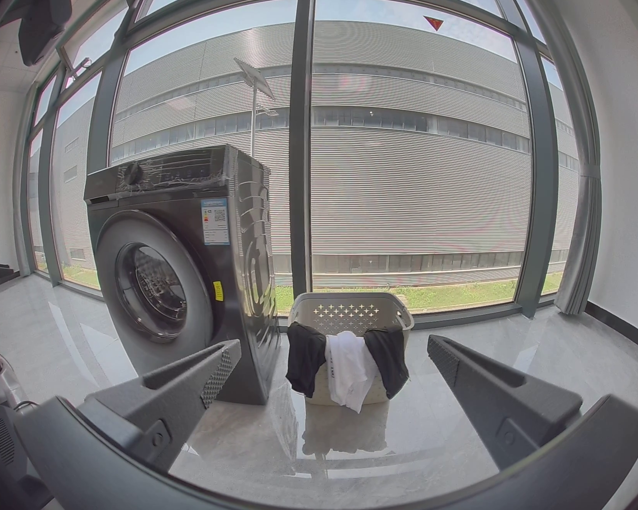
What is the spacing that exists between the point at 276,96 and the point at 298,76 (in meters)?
0.208

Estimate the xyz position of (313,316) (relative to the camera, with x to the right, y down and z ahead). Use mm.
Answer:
(-23, 249, 798)

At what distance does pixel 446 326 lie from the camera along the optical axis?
3.320 feet

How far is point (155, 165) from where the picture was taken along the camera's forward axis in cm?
40.7

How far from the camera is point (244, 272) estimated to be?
53.3cm

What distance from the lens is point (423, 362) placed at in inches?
31.14

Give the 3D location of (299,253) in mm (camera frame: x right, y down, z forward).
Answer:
(-87, -8, 873)

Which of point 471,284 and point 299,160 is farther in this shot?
point 471,284

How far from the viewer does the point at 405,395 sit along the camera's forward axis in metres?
0.643

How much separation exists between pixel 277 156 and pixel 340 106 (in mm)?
385

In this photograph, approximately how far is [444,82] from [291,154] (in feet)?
2.993

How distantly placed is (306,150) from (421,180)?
57.3cm

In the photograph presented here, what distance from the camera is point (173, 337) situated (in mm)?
546

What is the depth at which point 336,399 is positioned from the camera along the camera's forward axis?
0.530 meters

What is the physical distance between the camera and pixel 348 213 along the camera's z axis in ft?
3.076

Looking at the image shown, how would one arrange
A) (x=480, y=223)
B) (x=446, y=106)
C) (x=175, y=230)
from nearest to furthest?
(x=175, y=230), (x=446, y=106), (x=480, y=223)

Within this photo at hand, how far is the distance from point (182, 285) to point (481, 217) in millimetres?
1364

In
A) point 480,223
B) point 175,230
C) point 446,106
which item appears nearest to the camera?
point 175,230

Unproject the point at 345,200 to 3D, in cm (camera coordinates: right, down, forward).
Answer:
(12.5, -25.7, 92.2)

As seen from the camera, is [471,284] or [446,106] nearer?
[446,106]

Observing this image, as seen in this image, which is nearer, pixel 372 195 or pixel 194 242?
pixel 194 242

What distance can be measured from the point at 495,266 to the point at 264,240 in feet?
4.316

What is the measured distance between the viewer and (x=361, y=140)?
2.748 feet
